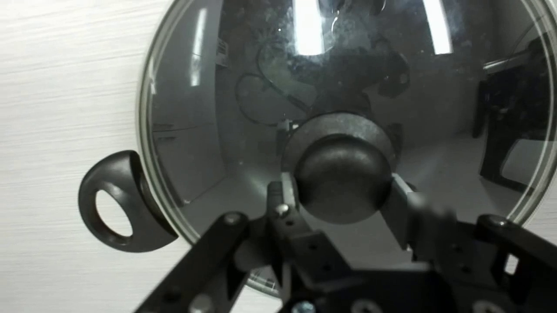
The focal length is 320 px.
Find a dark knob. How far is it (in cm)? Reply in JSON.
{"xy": [343, 152], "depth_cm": 15.3}
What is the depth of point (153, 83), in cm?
20.8
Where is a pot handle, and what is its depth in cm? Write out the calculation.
Location: (143, 213)
Edge pixels: (98, 162), (142, 252)
Span in pixels = √((142 − 98)² + (252 − 162)²) = 100 px
Actual span ≈ 8.2 cm
Distance from the camera = focal length × actual span / span in pixels = 320 × 8.2 / 100 = 26.2 cm
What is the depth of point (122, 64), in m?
0.306
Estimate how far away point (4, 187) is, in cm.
38.7
